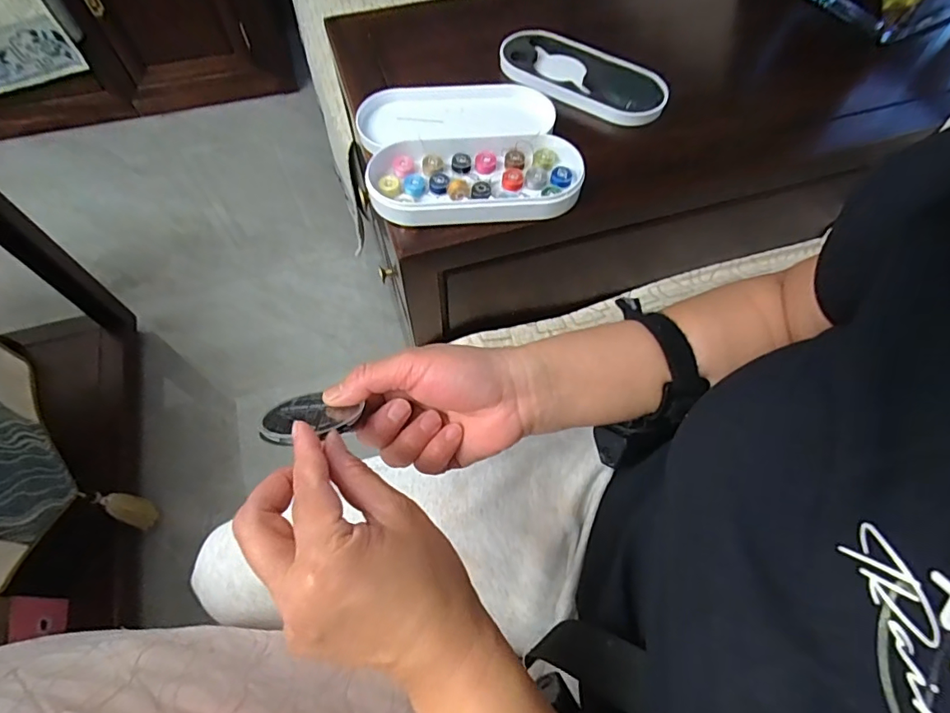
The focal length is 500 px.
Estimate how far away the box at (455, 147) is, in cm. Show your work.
Edge pixels: (364, 173), (584, 161)
Real size ≈ 21.1 cm
Size in pixels = √((584 − 364)² + (173 − 161)²) = 220 px
Distance from the camera = focal length × real size / size in pixels = 500 × 21.1 / 220 = 48.0 cm
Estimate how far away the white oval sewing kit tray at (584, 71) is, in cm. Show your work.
Edge pixels: (500, 45), (663, 110)
Real size ≈ 18.8 cm
Size in pixels = √((663 − 500)² + (110 − 45)²) = 175 px
Distance from the camera = focal length × real size / size in pixels = 500 × 18.8 / 175 = 53.7 cm
